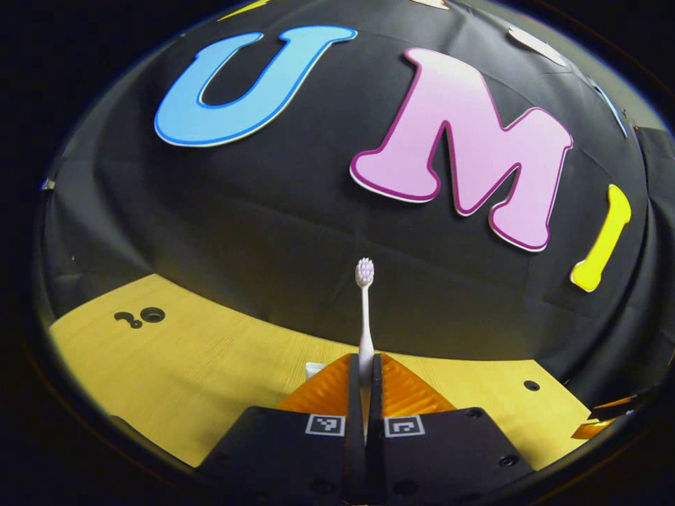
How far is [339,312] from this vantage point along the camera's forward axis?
1.169 ft

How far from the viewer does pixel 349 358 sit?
0.12m

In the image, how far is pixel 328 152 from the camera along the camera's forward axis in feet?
0.85

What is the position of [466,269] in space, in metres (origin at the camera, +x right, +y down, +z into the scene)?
(0.194, 0.028, 0.300)

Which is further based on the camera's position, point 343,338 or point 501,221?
point 343,338

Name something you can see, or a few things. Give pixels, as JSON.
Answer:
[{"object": "white toothbrush", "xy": [365, 310]}]

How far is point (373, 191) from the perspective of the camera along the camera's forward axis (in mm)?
272

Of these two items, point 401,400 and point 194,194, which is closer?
point 401,400

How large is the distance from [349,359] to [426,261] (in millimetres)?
223

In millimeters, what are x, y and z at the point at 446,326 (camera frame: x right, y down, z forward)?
(191, 150, 347)

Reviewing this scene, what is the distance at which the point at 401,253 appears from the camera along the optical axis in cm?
30.1

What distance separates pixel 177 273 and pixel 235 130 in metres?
0.32

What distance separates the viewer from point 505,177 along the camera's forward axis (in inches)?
9.34

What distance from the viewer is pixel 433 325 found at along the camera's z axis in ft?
1.14

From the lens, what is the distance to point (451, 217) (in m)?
0.27

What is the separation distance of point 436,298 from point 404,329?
3.47 inches

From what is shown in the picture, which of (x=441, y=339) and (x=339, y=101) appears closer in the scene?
(x=339, y=101)

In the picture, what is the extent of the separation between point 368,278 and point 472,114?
0.29 m
